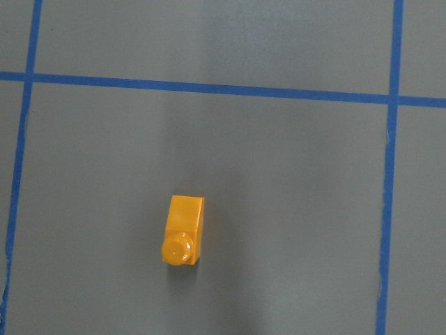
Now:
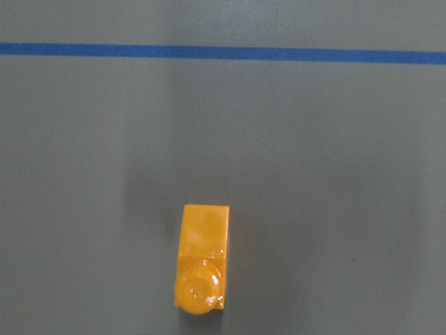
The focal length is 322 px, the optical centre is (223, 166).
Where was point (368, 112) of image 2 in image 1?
[305, 136]
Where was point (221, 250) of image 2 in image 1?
[194, 226]
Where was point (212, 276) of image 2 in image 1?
[187, 243]
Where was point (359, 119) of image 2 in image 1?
[299, 140]
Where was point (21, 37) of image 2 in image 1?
[63, 71]
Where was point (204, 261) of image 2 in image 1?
[183, 233]
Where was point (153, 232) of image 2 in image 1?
[151, 213]
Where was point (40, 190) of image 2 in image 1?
[75, 181]
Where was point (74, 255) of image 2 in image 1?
[97, 226]
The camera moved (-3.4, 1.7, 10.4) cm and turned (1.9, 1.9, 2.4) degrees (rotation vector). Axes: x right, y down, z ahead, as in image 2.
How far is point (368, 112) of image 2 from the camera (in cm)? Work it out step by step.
In image 1: (305, 136)
Lens distortion: small
With the camera's turn undone = (305, 136) rotated by (-1.9, -1.9, -2.4) degrees = (292, 144)
Shift in x = 292 - 368 = -76 px
Pixels from centre = 292 - 223 = 69 px
Depth = (focal length * move right - pixels from centre * move ahead) / shift = (322 * (-3.4) - 69 * 10.4) / (-76) = (-1094.8 - 717.6) / (-76) = -1812.4 / (-76) = 23.8 cm
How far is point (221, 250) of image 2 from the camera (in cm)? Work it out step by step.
In image 1: (194, 226)
Lens distortion: small
With the camera's turn undone = (194, 226) rotated by (-1.9, -1.9, -2.4) degrees = (186, 239)
Shift in x = 186 - 221 = -35 px
Pixels from centre = 186 - 223 = -37 px
Depth = (focal length * move right - pixels from centre * move ahead) / shift = (322 * (-3.4) - (-37) * 10.4) / (-35) = (-1094.8 - (-384.8)) / (-35) = -710 / (-35) = 20.3 cm
